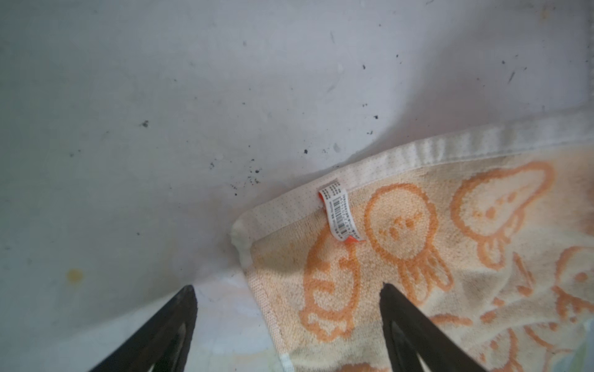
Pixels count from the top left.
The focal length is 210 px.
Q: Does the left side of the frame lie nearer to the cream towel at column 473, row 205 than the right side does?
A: no
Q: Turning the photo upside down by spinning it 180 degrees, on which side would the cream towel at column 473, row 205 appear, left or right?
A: left
